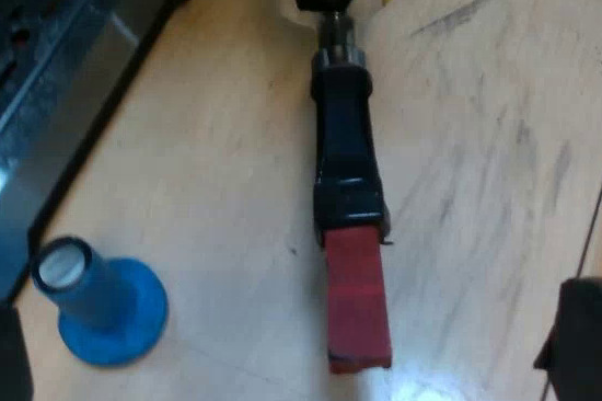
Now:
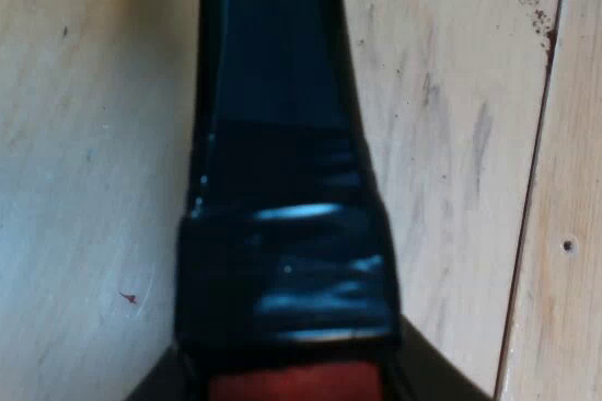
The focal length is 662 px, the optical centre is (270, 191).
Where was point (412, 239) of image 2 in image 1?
[499, 233]
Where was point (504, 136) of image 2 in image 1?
[580, 167]
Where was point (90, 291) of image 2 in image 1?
[269, 246]
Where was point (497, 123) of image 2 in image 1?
[575, 157]
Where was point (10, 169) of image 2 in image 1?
[228, 168]
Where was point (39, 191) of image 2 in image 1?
[244, 182]
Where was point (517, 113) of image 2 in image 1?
[592, 151]
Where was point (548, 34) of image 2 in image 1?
out of view
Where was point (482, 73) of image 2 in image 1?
[565, 122]
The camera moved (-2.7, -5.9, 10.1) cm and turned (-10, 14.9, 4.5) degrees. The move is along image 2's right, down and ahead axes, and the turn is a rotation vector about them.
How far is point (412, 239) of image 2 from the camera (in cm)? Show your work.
Match in image 1: (499, 233)
Lens distortion: small
Without the rotation = (499, 233) rotated by (10, -14.9, -4.5) degrees = (317, 107)
Shift in y = 107 - 239 = -132 px
Pixels from centre = 107 - 191 = -84 px
Depth = (focal length × move down - pixels from centre × move ahead) / shift = (662 × (-5.9) - (-84) × 10.1) / (-132) = (-3905.8 - (-848.4)) / (-132) = -3057.4 / (-132) = 23.2 cm
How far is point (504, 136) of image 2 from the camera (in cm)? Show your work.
Match in image 1: (580, 167)
Lens distortion: small
Without the rotation = (580, 167) rotated by (10, -14.9, -4.5) degrees = (387, 39)
Shift in x = 387 - 504 = -117 px
Pixels from centre = 387 - 270 = 117 px
Depth = (focal length × move right - pixels from centre × move ahead) / shift = (662 × (-2.7) - 117 × 10.1) / (-117) = (-1787.4 - 1181.7) / (-117) = -2969.1 / (-117) = 25.4 cm
